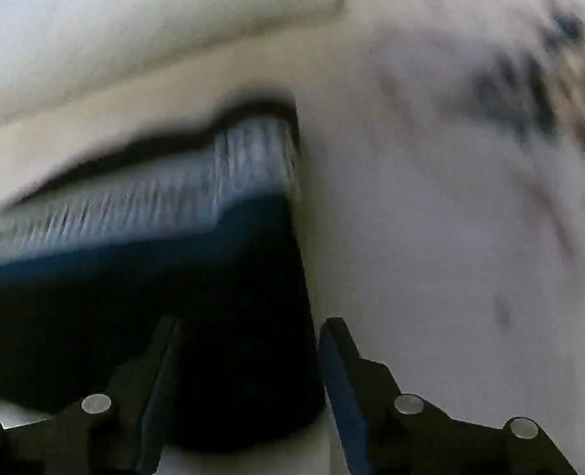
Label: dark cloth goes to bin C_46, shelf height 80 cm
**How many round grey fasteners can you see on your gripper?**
There are four round fasteners.

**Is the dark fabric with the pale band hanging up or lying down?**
lying down

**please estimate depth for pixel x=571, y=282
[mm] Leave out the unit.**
139

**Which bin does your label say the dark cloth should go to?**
bin C_46

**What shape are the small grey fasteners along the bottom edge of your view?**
round

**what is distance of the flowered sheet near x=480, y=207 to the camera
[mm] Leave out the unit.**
154

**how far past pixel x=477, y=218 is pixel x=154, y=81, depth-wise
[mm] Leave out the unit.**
47

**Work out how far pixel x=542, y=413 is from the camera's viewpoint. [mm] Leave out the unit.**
139

